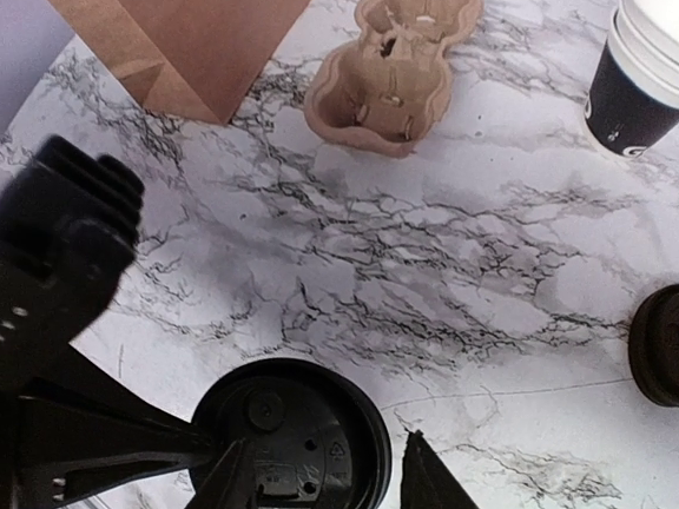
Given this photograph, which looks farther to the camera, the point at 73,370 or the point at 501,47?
the point at 501,47

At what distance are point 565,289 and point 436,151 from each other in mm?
143

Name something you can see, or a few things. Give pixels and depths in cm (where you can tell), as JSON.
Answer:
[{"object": "loose black lid", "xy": [676, 343]}, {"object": "pulp cup carrier", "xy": [399, 67], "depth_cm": 29.6}]

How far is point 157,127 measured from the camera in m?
0.36

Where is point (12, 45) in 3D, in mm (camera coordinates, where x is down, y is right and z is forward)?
(-318, -491, 417)

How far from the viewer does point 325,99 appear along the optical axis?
29.2 cm

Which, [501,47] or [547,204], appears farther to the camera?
[501,47]

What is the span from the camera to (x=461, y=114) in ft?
1.03

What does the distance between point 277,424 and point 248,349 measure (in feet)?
0.48

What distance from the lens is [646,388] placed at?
220mm

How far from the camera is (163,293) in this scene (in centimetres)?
30.9

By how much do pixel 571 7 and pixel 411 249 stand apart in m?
0.33

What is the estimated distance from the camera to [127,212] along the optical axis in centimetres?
6.5

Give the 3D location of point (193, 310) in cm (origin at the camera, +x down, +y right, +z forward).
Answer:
(4.4, -11.3, 30.0)

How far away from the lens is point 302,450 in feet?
0.45

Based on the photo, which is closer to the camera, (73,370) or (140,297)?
(73,370)

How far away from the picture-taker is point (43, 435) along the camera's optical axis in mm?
86

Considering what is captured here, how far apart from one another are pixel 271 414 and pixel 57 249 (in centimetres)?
11.8
